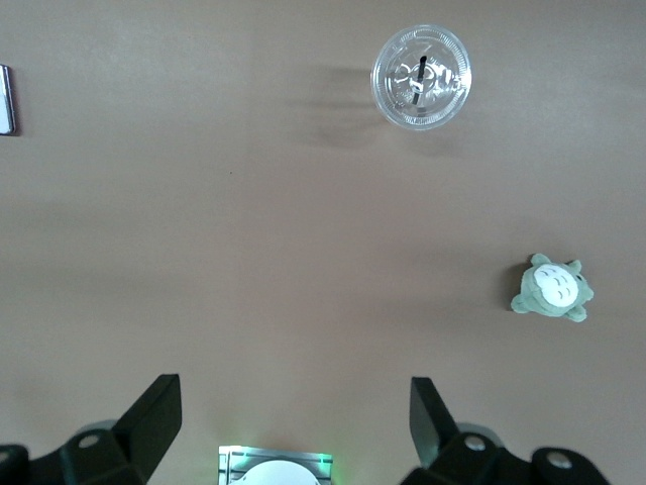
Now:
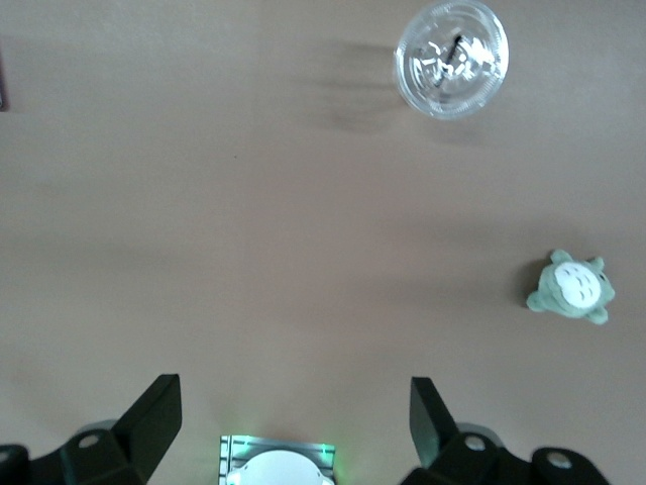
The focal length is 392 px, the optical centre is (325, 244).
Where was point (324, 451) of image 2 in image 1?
[322, 460]
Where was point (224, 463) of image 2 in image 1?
[223, 475]
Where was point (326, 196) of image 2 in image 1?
[316, 208]
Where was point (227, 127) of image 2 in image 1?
[223, 146]
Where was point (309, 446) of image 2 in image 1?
[307, 455]
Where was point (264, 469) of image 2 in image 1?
[263, 480]
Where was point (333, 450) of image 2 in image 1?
[331, 459]
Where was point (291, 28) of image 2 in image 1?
[280, 56]
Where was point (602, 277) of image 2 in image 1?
[579, 277]
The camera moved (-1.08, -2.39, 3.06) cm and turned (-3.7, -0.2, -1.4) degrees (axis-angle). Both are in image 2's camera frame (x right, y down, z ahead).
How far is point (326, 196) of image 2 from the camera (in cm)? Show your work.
Match in image 1: (316, 208)
Lens distortion: small
With the camera's turn undone = (316, 208) rotated by (3.7, 0.2, 1.4) degrees = (319, 182)
Parallax in y = 182 - 196 = -14 px
Pixels from centre = 182 - 244 = -62 px
Depth = (focal length * move down - pixels from centre * move ahead) / parallax = (392 * (-2.39) - (-62) * 3.06) / (-14) = (-936.88 - (-189.72)) / (-14) = -747.16 / (-14) = 53.4 cm
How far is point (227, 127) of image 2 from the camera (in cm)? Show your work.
Match in image 1: (223, 146)
Lens distortion: small
With the camera's turn undone = (223, 146) rotated by (3.7, 0.2, 1.4) degrees = (225, 116)
Parallax in y = 116 - 127 = -11 px
Pixels from centre = 116 - 244 = -128 px
Depth = (focal length * move down - pixels from centre * move ahead) / parallax = (392 * (-2.39) - (-128) * 3.06) / (-11) = (-936.88 - (-391.68)) / (-11) = -545.2 / (-11) = 49.6 cm
